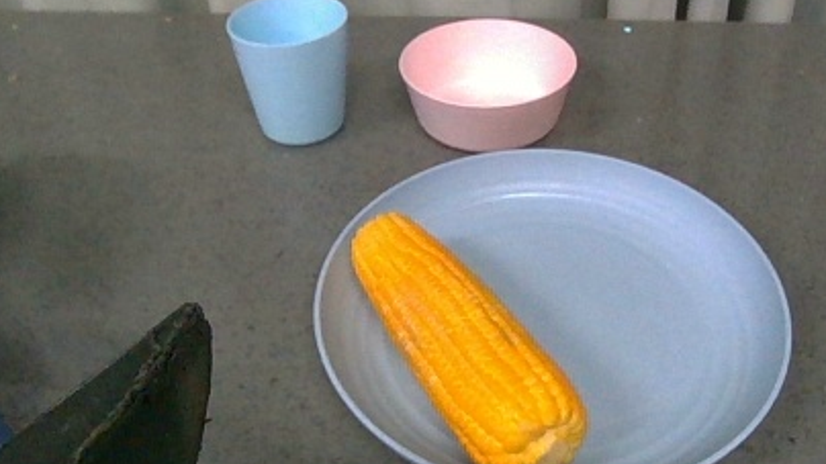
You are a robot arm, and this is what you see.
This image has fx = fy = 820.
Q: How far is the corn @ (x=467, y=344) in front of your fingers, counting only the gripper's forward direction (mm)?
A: 177 millimeters or so.
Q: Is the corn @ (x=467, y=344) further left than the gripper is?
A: yes
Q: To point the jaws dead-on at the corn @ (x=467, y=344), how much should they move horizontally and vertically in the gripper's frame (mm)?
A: Shift 13 millimeters to the left and 175 millimeters down.
